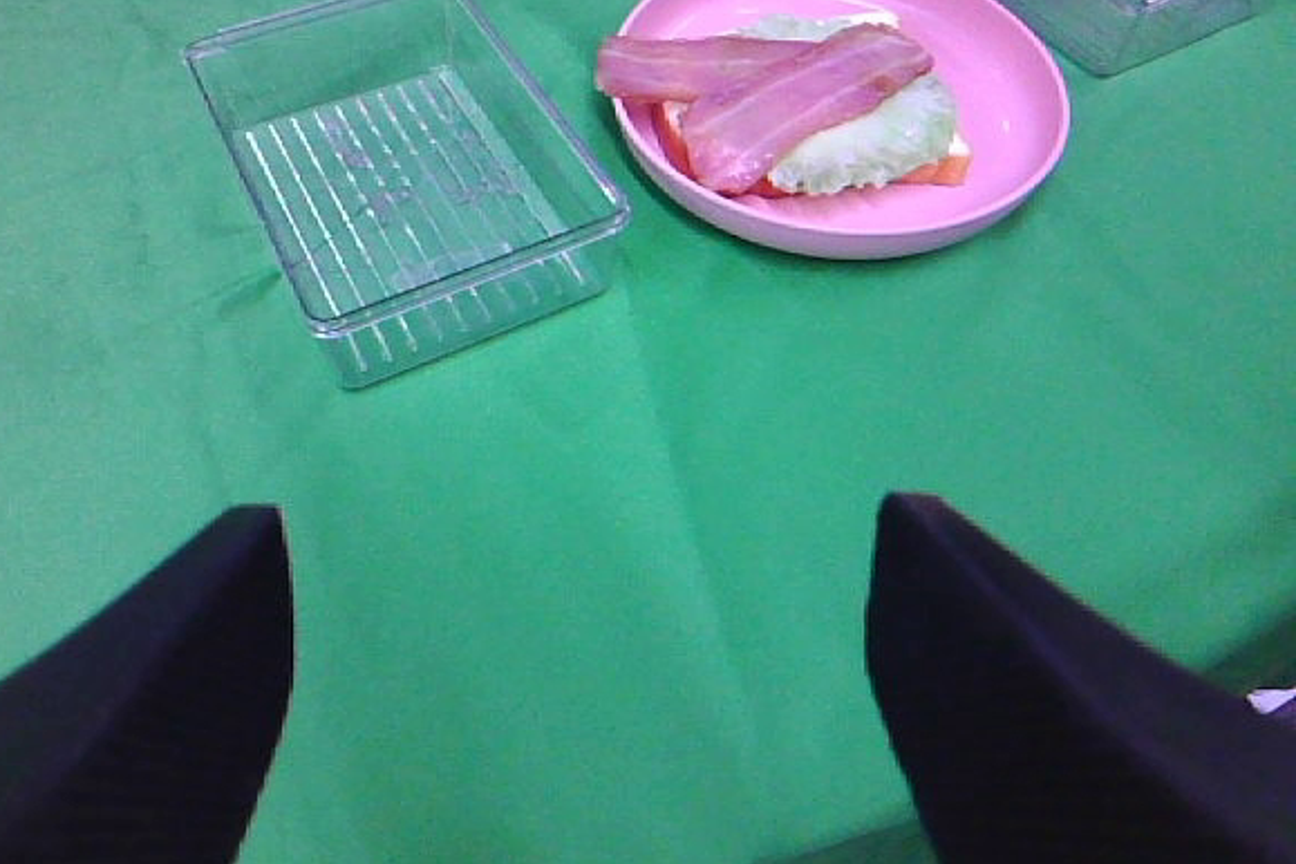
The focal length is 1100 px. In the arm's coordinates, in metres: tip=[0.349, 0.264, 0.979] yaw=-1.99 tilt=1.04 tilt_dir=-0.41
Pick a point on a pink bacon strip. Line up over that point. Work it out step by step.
Pink bacon strip: at (742, 128)
Where the gripper would land: below the picture
Gap right in the picture: about 0.077 m
Gap up in the picture: about 0.310 m
Picture right, in the arm's axes = (cos(yaw), sin(yaw)) = (cos(-1.99), sin(-1.99)) = (-0.407, -0.913)
Picture up, in the arm's axes = (-sin(yaw), cos(yaw)) = (0.913, -0.407)
Move = gap right * picture right + gap up * picture up = 0.077 * (-0.407, -0.913) + 0.310 * (0.913, -0.407) = (0.252, -0.196) m
Goal = tip + move = (0.349, 0.264) + (0.252, -0.196) = (0.601, 0.068) m
Length of the move = sqrt(0.252^2 + (-0.196)^2) = 0.319 m
Lined up already (within 0.02 m)? 0.319 >= 0.02, so no
